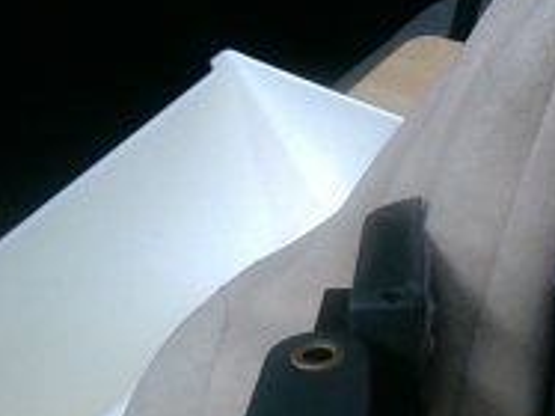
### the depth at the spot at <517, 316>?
The depth is 8.1cm.

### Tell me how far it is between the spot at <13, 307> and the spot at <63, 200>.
Best guess: 6.6cm.

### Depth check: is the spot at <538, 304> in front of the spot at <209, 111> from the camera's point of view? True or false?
True

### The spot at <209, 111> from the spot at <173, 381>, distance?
It's about 25.5cm.

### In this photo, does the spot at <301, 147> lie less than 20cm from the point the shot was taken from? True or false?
False

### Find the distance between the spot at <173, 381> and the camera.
That's 18.6cm.

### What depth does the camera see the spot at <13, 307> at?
Somewhere near 39.5cm.

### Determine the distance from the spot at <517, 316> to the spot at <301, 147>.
Close to 34.7cm.

